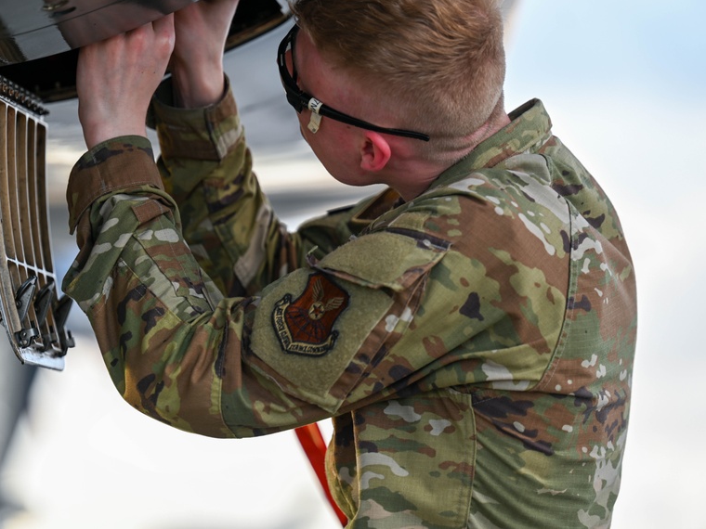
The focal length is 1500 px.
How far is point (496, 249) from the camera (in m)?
1.368
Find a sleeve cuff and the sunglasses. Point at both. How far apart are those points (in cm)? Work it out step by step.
Sleeve cuff: pixel (111, 173), depth ~ 149.2 cm
Sunglasses: pixel (316, 104), depth ~ 143.7 cm
Offset in the image plane ~ 21.4 cm
Depth offset = 149.2 - 143.7 = 5.5 cm
Total distance = sqrt(offset in the image plane**2 + depth offset**2) = sqrt(21.4**2 + 5.5**2) = 22.1 cm
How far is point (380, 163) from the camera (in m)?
1.447
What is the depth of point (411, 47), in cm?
135.4
